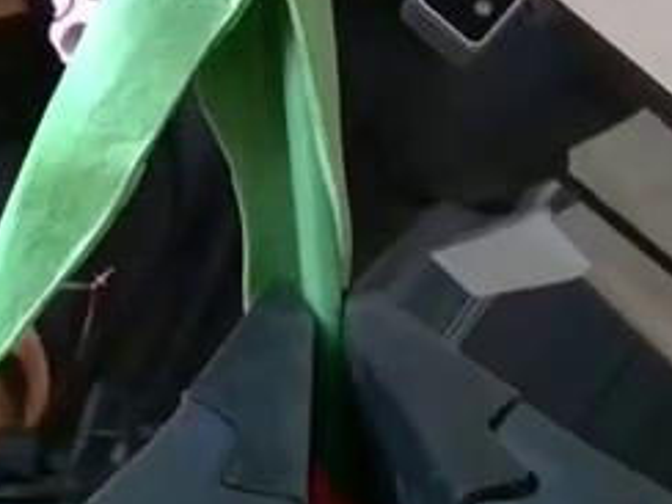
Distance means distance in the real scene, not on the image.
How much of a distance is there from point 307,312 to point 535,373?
2.396 meters

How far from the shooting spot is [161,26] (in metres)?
0.111

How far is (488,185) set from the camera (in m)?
1.016

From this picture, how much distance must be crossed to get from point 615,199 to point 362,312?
7.155ft

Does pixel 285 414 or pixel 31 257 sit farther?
pixel 31 257

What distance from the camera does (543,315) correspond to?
7.973ft

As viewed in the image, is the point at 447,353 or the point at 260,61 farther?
the point at 260,61

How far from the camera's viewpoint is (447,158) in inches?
39.73

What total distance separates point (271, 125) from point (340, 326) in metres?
0.029

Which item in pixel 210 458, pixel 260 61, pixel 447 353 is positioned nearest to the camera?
pixel 210 458

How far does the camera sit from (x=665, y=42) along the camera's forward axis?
0.441 m

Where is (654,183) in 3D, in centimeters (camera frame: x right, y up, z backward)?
(69.3, 15.5, -202.0)

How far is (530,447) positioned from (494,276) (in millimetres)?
1060

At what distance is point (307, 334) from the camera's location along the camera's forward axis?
0.293ft

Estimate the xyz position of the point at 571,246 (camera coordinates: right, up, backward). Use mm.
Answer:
(256, 8, -1011)

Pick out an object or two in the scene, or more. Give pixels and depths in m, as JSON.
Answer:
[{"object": "leaf", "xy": [298, 274], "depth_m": 0.108}]

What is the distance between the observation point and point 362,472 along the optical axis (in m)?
0.090

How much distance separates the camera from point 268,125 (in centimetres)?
11.0
